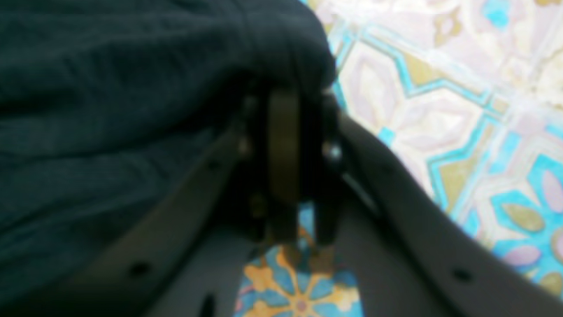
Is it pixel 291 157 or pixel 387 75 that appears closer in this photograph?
pixel 291 157

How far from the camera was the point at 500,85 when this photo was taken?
16.4cm

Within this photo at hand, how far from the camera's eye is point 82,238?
0.609ft

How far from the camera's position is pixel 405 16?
172 mm

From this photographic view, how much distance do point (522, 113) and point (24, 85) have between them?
227 millimetres

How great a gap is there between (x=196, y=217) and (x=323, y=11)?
0.141m

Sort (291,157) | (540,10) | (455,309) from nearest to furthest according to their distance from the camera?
(455,309) → (291,157) → (540,10)

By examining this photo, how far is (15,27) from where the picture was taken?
188 mm

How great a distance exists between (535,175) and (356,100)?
0.084 metres

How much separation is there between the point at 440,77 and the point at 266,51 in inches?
3.17

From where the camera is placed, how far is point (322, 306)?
0.613ft

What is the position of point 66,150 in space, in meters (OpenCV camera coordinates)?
(-0.101, -0.004, 0.185)

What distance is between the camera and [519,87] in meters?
0.162

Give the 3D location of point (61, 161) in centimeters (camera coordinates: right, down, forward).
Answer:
(-10.5, 0.1, 18.7)

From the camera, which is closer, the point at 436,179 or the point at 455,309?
the point at 455,309

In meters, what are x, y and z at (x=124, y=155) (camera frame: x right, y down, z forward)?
(-0.074, -0.002, 0.183)

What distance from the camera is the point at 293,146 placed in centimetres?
9.8

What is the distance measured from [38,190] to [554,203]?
0.766 ft

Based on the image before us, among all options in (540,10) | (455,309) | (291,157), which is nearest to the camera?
(455,309)

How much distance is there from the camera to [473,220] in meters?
0.169

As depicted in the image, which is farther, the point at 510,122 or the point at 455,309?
the point at 510,122

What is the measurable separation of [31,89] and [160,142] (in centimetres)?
6.5

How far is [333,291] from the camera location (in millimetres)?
185
